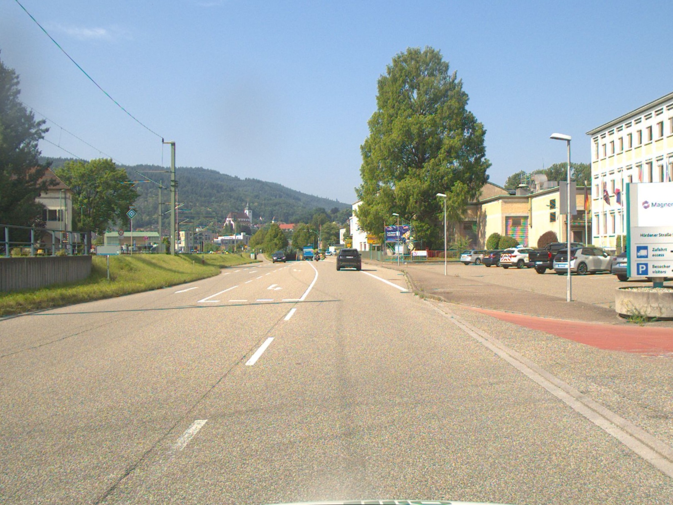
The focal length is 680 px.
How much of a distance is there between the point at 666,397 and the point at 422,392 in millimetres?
2552

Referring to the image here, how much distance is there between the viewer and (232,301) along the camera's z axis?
822 inches

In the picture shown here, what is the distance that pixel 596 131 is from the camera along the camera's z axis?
61.2 m

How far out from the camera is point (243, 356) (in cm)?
1002

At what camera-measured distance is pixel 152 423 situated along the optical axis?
6186mm

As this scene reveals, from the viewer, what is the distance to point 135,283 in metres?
30.0

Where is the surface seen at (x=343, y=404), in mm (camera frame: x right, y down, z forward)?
(74, 1463, 6883)

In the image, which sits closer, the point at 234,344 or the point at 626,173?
the point at 234,344

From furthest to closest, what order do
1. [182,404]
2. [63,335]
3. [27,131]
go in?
[27,131]
[63,335]
[182,404]

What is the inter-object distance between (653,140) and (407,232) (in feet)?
101

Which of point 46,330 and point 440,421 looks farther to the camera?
point 46,330

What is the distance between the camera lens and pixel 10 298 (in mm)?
19495

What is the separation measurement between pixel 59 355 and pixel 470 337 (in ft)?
22.6

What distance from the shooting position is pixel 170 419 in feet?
20.5

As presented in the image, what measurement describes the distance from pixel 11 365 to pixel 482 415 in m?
6.49

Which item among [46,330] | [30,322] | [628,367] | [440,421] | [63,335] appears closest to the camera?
[440,421]

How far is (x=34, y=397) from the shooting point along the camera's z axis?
730 centimetres

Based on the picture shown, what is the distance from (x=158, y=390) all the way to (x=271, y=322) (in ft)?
23.1

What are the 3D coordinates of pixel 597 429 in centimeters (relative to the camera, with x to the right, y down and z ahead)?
(230, 148, 590)

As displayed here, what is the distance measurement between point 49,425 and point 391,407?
3128 mm

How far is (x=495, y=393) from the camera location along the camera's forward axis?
741 centimetres

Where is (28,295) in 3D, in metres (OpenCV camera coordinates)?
(-9.18, 1.23, 20.61)

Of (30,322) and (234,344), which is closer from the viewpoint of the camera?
(234,344)
